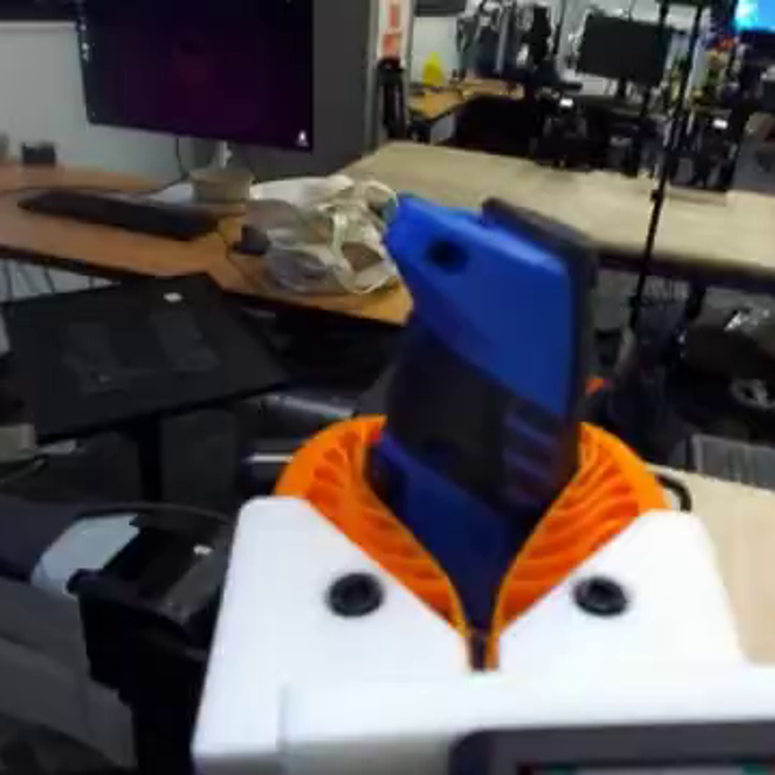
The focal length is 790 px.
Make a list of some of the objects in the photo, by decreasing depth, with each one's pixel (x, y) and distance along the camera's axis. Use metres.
1. black computer monitor: [614, 48], 4.496 m
2. black office chair: [494, 125], 3.797 m
3. black computer monitor: [242, 72], 1.732 m
4. black keyboard: [179, 222], 1.665 m
5. white plastic bag: [326, 235], 1.426 m

